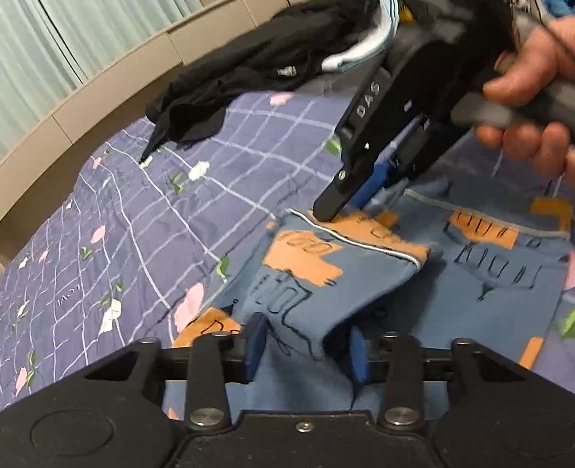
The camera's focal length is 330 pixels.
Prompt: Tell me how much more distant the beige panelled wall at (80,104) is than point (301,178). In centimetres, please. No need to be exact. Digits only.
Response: 92

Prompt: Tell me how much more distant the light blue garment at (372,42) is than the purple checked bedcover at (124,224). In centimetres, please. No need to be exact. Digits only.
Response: 24

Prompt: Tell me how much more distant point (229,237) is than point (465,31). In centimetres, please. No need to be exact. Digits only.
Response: 20

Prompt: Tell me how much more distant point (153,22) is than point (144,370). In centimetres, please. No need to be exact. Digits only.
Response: 160

